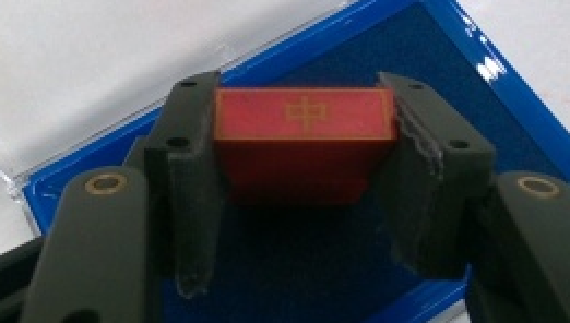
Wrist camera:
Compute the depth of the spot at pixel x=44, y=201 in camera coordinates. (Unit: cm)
11.9cm
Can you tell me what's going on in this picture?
A dark two-fingered gripper grips a red block with a gold-outlined top above a blue-rimmed case with a dark interior, all on a pale surface.
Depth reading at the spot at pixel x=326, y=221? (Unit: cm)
12.1cm
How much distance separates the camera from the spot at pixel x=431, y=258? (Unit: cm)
8.6cm
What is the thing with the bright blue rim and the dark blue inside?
An open, shallow case
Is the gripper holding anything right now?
Yes, it is holding a red block with a gold character on its top between its two fingers.
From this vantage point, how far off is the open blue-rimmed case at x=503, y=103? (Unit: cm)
13.2cm
